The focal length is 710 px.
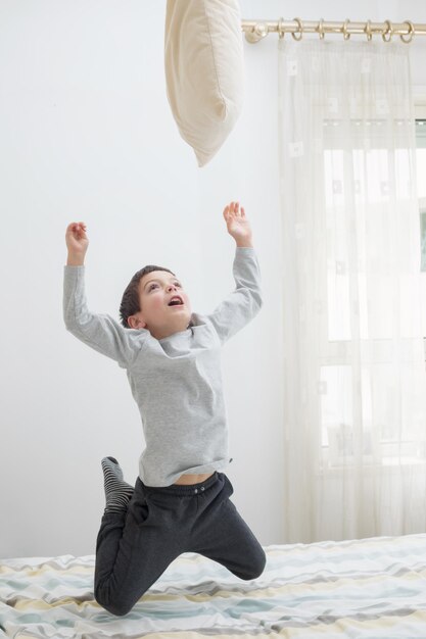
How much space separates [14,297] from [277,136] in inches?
45.6

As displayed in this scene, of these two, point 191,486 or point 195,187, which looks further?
point 195,187

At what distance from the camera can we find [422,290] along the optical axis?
287 centimetres

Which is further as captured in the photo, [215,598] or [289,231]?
[289,231]

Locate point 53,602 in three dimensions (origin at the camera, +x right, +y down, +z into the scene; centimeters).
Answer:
(-39, 69, 172)

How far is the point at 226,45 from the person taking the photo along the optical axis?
53.4 inches

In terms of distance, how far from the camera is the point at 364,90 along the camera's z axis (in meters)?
2.68

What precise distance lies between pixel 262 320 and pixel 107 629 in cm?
139

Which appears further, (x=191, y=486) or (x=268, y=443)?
(x=268, y=443)

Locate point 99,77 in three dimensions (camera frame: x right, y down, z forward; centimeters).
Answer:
(-42, -90, 262)

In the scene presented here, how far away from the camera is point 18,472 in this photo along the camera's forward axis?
256cm

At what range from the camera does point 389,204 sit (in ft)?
8.76

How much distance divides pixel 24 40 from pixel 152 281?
127 centimetres

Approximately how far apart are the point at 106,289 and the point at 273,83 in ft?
3.32

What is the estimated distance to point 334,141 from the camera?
2668 millimetres

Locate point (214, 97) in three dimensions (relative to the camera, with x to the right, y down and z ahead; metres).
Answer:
(0.00, -0.42, 1.33)

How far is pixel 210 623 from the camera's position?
1.58m

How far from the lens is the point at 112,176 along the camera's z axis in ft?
8.63

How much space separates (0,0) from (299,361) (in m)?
1.71

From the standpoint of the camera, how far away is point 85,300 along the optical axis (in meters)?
1.70

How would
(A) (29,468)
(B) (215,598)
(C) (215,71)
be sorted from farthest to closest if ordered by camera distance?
1. (A) (29,468)
2. (B) (215,598)
3. (C) (215,71)

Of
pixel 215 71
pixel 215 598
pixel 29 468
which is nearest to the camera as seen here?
pixel 215 71

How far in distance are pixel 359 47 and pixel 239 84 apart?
4.92 feet
